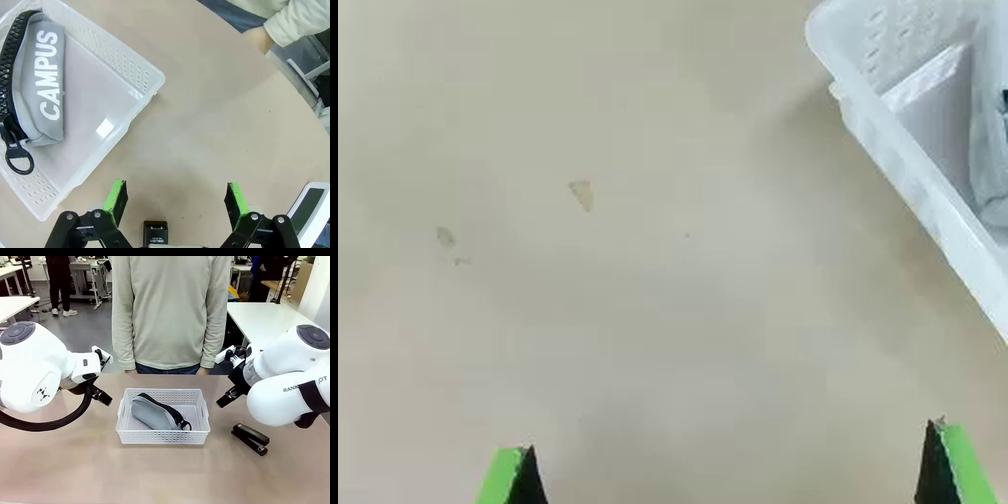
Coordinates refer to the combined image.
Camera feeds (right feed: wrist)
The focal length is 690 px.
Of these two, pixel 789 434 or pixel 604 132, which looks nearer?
pixel 789 434

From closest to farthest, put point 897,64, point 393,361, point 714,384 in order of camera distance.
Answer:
point 897,64 → point 714,384 → point 393,361

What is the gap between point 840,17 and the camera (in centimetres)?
17.2

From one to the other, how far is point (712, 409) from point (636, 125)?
0.359 ft

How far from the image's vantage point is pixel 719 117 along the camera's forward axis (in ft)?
0.834

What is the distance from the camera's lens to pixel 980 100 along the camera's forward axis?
20.4 cm

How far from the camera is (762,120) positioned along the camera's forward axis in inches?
9.87

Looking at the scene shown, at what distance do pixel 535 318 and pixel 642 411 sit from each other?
0.054 meters

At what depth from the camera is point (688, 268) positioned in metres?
0.250

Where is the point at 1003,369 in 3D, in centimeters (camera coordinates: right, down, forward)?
(11.6, 4.2, 22.3)

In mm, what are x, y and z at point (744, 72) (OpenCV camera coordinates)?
(27, -68, 255)

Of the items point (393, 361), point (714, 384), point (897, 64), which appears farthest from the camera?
point (393, 361)

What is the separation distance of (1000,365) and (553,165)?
0.600ft

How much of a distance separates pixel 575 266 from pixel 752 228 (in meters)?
0.067

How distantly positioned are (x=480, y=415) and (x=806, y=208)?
0.481 ft

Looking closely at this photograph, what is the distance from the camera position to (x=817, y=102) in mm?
248

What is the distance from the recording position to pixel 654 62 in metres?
0.262

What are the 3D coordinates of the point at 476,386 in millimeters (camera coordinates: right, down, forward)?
(-77, 53, 260)

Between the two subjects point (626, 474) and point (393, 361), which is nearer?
point (626, 474)

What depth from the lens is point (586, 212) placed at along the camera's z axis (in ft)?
0.851

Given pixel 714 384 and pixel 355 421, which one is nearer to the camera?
pixel 714 384

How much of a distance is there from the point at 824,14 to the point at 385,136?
0.653ft

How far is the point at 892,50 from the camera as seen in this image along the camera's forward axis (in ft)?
0.681
